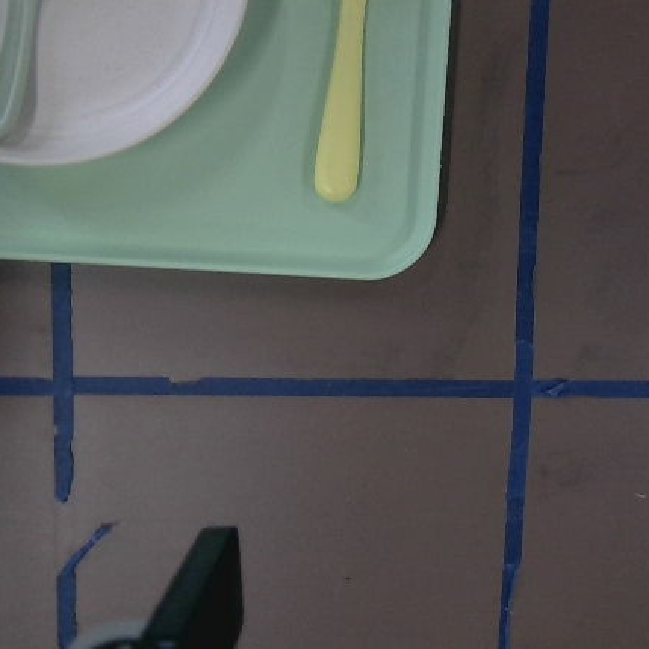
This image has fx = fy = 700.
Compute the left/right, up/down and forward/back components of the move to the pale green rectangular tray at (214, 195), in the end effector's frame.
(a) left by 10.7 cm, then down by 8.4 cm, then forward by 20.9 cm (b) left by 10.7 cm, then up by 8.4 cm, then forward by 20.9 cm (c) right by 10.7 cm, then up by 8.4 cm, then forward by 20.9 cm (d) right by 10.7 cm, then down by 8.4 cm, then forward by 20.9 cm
b
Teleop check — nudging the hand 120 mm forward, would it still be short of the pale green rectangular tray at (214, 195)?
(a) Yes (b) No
a
